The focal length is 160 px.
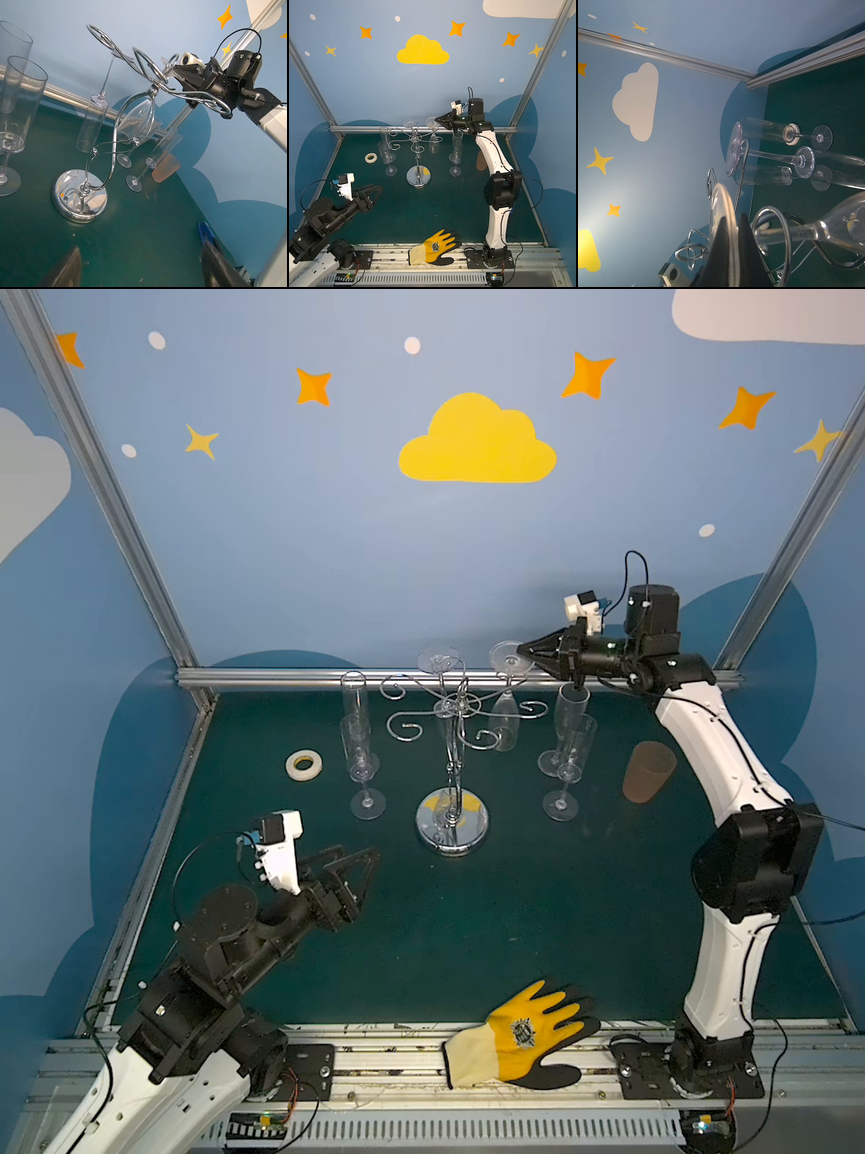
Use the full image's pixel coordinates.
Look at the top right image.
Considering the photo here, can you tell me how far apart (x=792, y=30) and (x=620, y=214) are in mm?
917

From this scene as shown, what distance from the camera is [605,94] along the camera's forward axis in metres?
0.667

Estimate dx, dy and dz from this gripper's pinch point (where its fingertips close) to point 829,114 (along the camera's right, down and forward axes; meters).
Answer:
(0.293, -0.119, 0.323)

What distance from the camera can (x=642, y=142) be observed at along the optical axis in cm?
73.0

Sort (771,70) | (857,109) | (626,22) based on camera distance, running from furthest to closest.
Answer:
(771,70) > (626,22) > (857,109)

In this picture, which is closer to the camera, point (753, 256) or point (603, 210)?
point (753, 256)

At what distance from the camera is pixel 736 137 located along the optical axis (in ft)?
0.693

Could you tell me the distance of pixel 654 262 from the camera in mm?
837

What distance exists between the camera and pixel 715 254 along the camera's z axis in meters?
0.069

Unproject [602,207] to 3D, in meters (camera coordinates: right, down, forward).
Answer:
(-0.508, 0.253, 0.741)

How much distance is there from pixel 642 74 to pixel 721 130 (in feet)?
1.364

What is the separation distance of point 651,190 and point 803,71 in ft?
2.495

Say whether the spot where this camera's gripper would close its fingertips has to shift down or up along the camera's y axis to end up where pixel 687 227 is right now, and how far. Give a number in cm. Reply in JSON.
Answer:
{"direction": "down", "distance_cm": 34.3}

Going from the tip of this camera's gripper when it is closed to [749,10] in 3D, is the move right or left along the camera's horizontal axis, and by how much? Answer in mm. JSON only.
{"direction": "right", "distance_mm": 56}

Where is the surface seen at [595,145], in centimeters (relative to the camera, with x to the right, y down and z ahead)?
(-51.4, 0.6, 69.3)

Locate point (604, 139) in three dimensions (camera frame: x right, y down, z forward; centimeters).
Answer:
(-48.2, -1.9, 69.6)

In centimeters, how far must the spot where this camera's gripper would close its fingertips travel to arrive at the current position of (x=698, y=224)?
83.8

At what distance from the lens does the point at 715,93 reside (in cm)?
76.6

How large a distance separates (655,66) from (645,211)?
61.3cm

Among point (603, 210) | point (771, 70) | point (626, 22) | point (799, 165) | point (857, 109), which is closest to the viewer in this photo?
point (799, 165)

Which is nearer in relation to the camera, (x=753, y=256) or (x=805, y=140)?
(x=753, y=256)

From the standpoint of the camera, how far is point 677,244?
849 mm

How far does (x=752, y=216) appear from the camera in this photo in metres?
0.810

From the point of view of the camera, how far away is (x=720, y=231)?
3.17 inches

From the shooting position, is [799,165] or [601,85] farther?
[601,85]

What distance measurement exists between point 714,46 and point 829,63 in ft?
1.169

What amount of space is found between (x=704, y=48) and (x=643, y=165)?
533 millimetres
